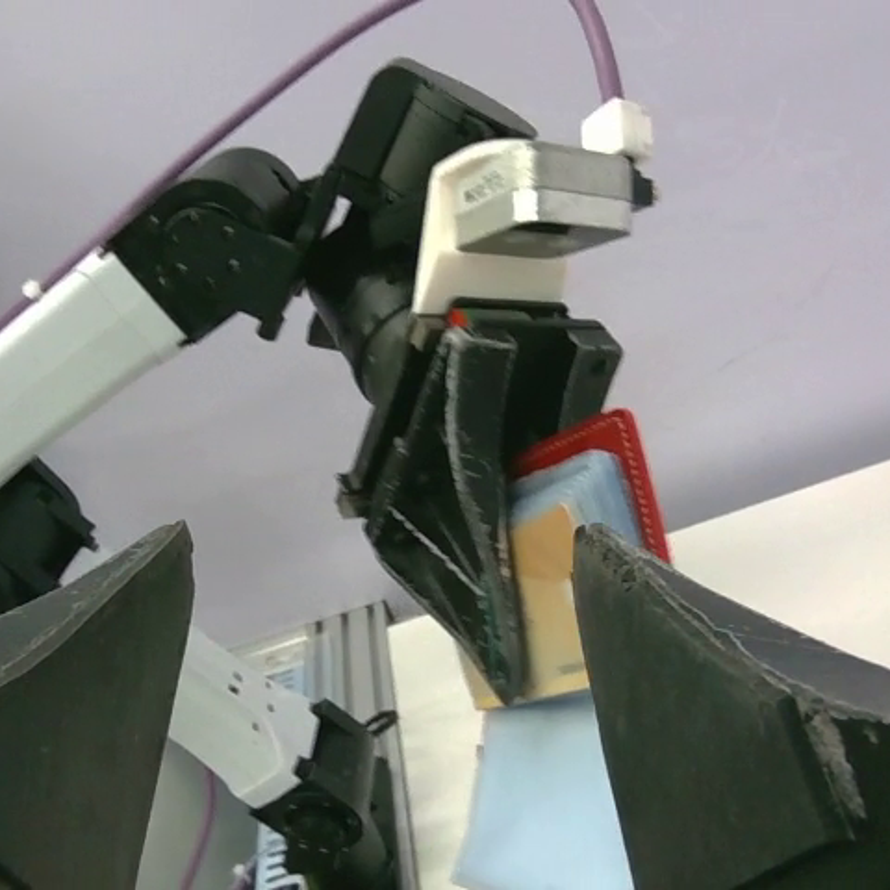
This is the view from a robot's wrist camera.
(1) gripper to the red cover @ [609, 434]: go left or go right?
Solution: right
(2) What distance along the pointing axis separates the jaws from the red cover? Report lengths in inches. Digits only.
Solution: 3.1
